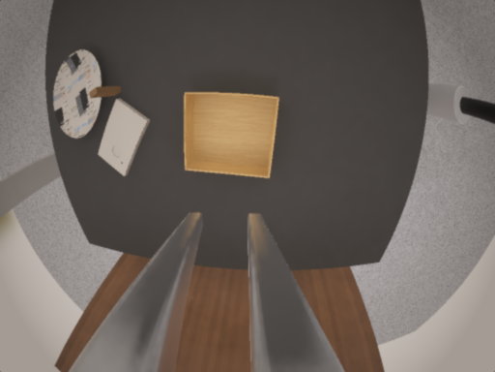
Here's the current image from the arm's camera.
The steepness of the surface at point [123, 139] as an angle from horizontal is 1 deg.
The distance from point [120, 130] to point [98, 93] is 9.2 centimeters.
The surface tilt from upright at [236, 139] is 90 deg.
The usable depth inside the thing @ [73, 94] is 1.5 centimeters.
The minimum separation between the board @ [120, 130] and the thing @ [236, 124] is 8.6 centimeters.
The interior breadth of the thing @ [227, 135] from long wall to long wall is 11.8 centimeters.
